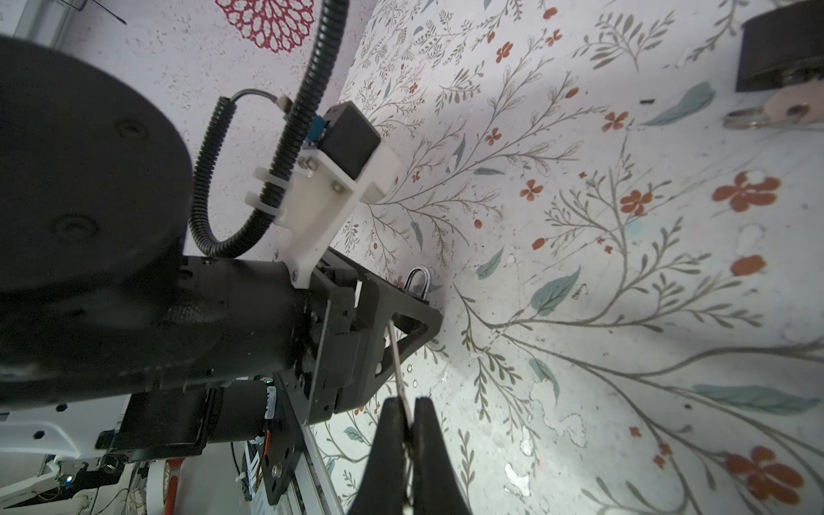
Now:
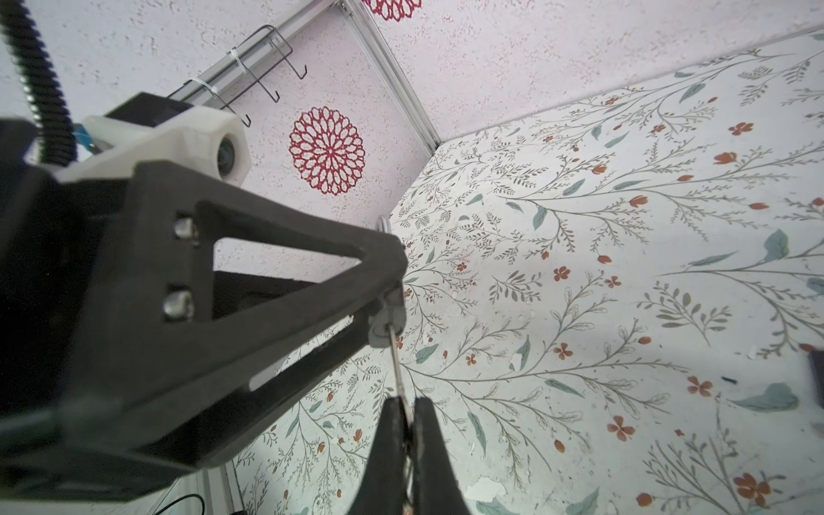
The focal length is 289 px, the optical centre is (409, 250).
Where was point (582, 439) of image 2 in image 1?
[497, 212]
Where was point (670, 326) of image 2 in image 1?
[601, 65]
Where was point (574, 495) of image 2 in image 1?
[484, 258]
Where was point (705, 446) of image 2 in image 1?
[603, 178]
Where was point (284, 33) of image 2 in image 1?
out of view
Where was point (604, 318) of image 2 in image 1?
[537, 84]
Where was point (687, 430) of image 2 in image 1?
[591, 169]
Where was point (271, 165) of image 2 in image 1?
[203, 27]
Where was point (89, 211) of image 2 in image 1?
moved
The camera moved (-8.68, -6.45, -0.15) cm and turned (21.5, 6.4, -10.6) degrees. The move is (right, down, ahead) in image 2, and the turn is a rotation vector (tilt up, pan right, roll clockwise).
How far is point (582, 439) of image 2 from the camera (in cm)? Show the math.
In image 1: (497, 212)
Lens distortion: small, but non-square pixels can throw off triangulation
Estimated depth ~ 20.4 cm
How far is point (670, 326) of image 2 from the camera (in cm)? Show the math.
In image 1: (601, 65)
Lens distortion: small, but non-square pixels can throw off triangulation
Estimated depth ~ 21.5 cm
